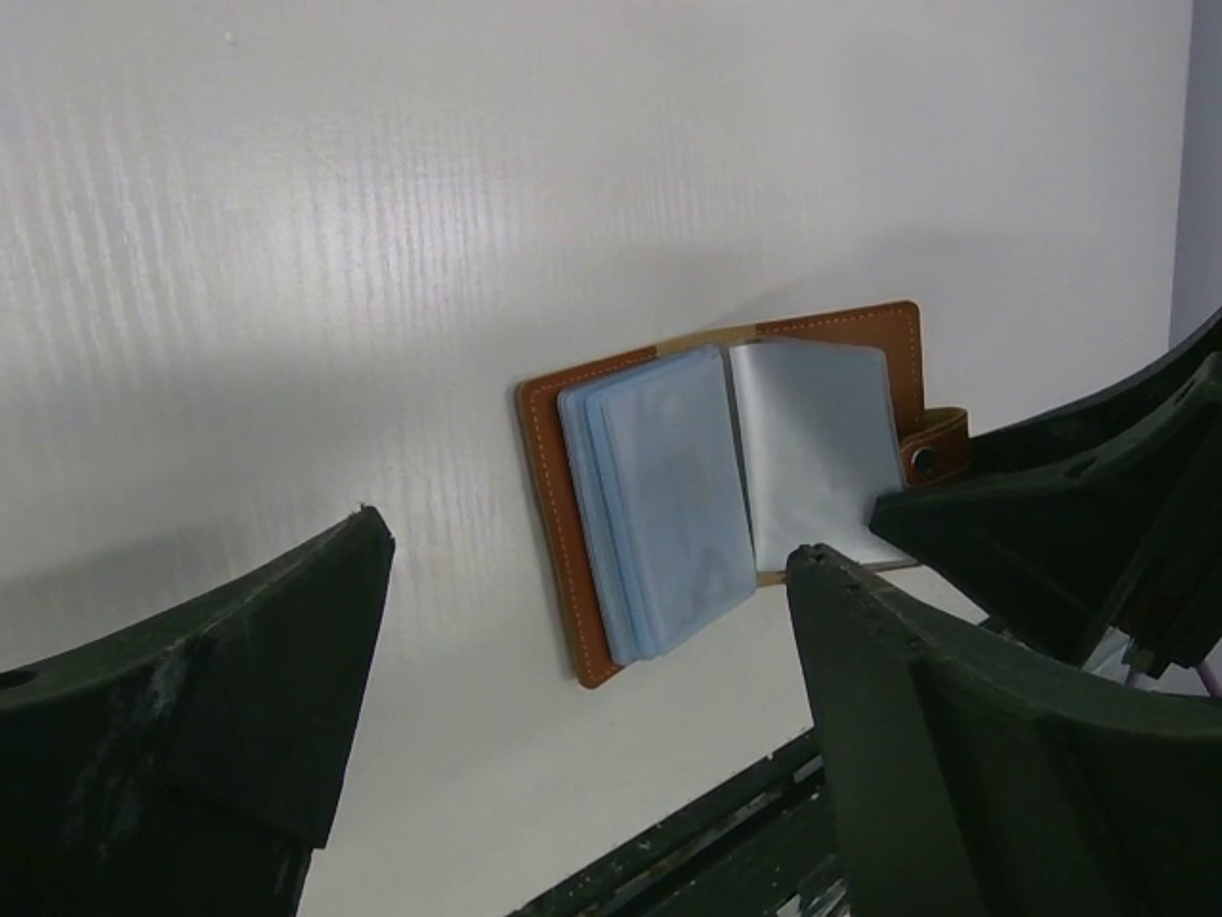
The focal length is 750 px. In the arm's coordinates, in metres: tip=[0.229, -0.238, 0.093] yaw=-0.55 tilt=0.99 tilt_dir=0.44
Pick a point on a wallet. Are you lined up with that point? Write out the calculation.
Wallet: at (694, 457)
Where the gripper would land if it went straight down: (416, 513)
Offset right in the picture ≈ 0.094 m
Offset up in the picture ≈ 0.012 m
Picture right, in the arm's axes = (cos(yaw), sin(yaw)) = (cos(-0.55), sin(-0.55)) = (0.853, -0.523)
Picture up, in the arm's axes = (-sin(yaw), cos(yaw)) = (0.523, 0.853)
Move = offset right × picture right + offset up × picture up = 0.094 × (0.853, -0.523) + 0.012 × (0.523, 0.853) = (0.086, -0.039) m
Goal = tip + move = (0.229, -0.238) + (0.086, -0.039) = (0.315, -0.277) m
Length of the move = √(0.086² + (-0.039)²) = 0.094 m
Lined up (within 0.02 m)? 0.094 ≥ 0.02, so no
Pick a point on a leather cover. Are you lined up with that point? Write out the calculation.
Leather cover: at (936, 453)
Where the gripper would land if it went straight down: (416, 513)
Offset right in the picture ≈ 0.168 m
Offset up in the picture ≈ 0.011 m
Picture right, in the arm's axes = (cos(yaw), sin(yaw)) = (cos(-0.55), sin(-0.55)) = (0.853, -0.523)
Picture up, in the arm's axes = (-sin(yaw), cos(yaw)) = (0.523, 0.853)
Move = offset right × picture right + offset up × picture up = 0.168 × (0.853, -0.523) + 0.011 × (0.523, 0.853) = (0.149, -0.078) m
Goal = tip + move = (0.229, -0.238) + (0.149, -0.078) = (0.378, -0.316) m
Length of the move = √(0.149² + (-0.078)²) = 0.168 m
Lined up (within 0.02 m)? 0.168 ≥ 0.02, so no
